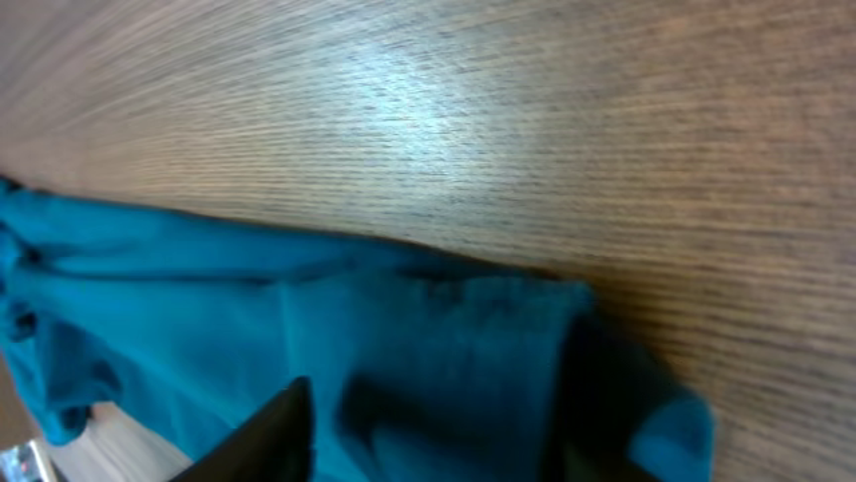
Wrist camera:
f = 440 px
Tell me whether the blue knit fabric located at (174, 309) sits left of the fingers.
A. Yes B. No
A
